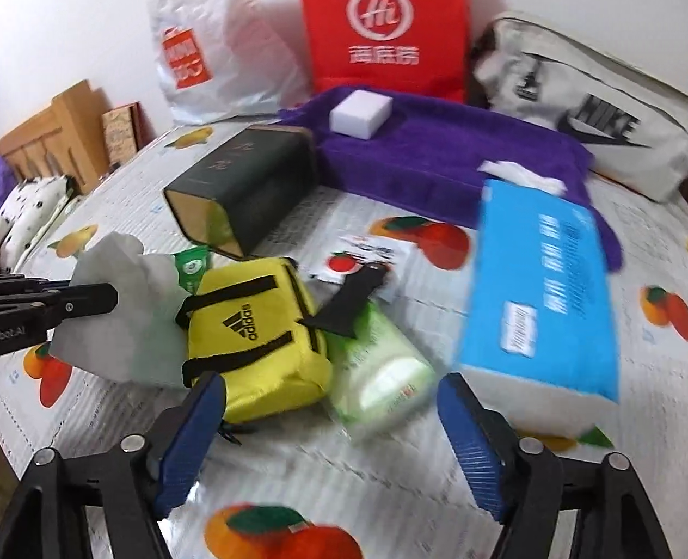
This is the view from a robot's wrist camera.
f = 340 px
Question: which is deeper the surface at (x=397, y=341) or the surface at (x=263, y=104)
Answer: The surface at (x=263, y=104).

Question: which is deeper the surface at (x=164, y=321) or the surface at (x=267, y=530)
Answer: The surface at (x=164, y=321).

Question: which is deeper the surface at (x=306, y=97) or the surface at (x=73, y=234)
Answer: The surface at (x=306, y=97).

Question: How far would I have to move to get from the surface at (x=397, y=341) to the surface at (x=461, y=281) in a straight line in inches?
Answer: Approx. 3.5 inches.

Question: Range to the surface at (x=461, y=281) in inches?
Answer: Approx. 9.2 inches.

